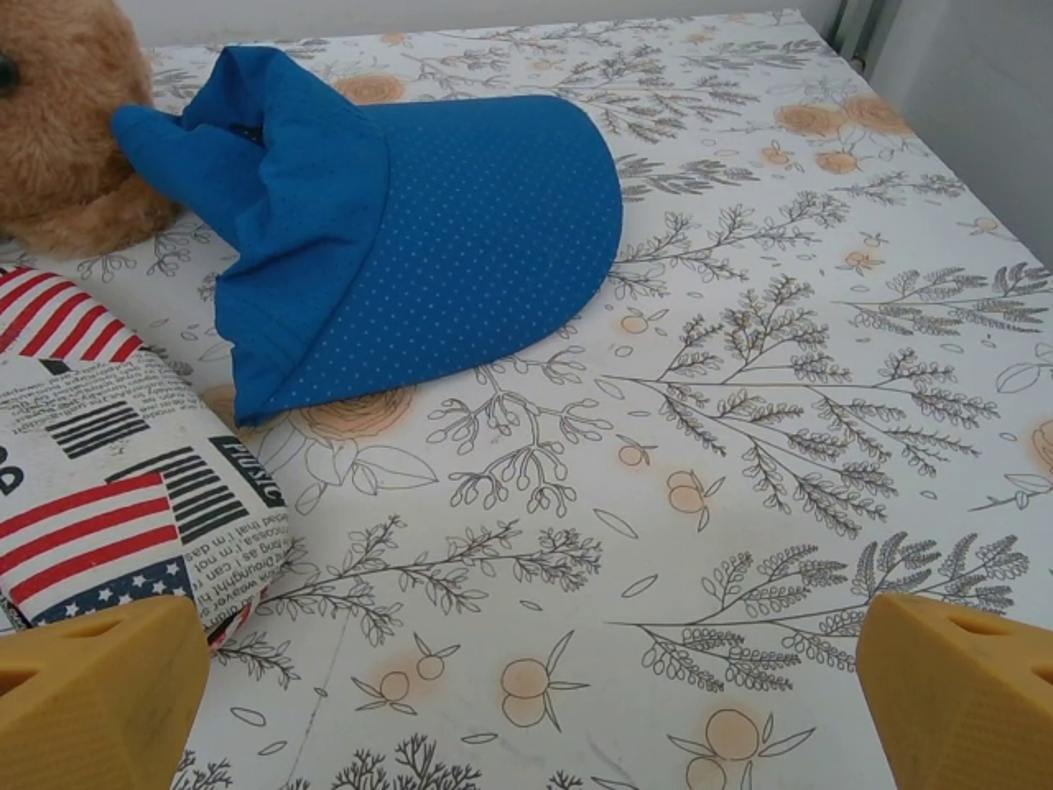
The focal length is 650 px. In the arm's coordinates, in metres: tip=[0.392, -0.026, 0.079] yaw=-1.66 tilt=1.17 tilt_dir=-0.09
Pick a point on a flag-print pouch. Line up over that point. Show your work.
Flag-print pouch: pixel (134, 497)
Where the gripper would land: (537, 741)
Offset right in the image ≈ -0.091 m
Offset up in the image ≈ 0.044 m
Image right, in the arm's axes = (cos(yaw), sin(yaw)) = (cos(-1.66), sin(-1.66)) = (-0.089, -0.996)
Image up, in the arm's axes = (-sin(yaw), cos(yaw)) = (0.996, -0.089)
Move = offset right · image right + offset up · image up = -0.091 · (-0.089, -0.996) + 0.044 · (0.996, -0.089) = (0.052, 0.087) m
New position = tip + move = (0.392, -0.026) + (0.052, 0.087) = (0.444, 0.061) m
Length of the move = √(0.052² + 0.087²) = 0.101 m
Lined up to begin with (within 0.02 m)? 0.101 ≥ 0.02, so no
